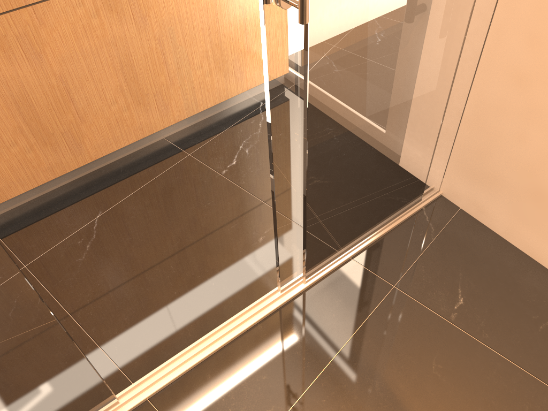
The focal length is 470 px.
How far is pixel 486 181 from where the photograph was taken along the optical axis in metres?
2.10

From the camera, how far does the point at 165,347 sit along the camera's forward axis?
6.18 ft

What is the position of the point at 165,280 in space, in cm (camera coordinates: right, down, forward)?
(-48, 33, 210)

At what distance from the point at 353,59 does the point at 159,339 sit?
1.30 metres

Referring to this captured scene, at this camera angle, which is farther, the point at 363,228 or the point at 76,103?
the point at 76,103

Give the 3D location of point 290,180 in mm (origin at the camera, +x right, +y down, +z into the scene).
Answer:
(56, -84, 1571)

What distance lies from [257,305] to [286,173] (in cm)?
70

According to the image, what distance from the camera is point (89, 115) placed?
234 centimetres

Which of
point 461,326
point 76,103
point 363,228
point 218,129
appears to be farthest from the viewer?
point 218,129

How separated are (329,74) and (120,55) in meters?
1.32

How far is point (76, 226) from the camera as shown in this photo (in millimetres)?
2336

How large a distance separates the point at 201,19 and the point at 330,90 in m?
1.31

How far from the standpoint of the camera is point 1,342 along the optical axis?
1.20 metres

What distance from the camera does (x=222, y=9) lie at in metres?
2.45

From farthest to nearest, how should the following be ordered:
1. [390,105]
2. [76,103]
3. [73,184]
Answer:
[73,184] → [76,103] → [390,105]

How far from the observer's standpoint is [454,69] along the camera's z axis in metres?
1.75

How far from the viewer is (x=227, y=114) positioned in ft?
9.51

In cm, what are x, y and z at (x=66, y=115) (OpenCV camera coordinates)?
(-99, -43, 226)

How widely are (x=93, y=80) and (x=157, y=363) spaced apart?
52.4 inches

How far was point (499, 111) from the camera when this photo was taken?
1879 millimetres

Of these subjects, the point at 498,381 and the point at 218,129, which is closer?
the point at 498,381

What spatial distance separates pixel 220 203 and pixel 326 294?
0.74 metres

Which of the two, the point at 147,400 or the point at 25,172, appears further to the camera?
the point at 25,172
